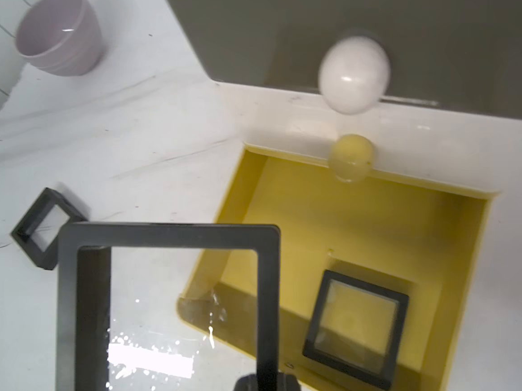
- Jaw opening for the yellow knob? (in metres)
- 0.027 meters
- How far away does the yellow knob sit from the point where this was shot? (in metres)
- 0.187 meters
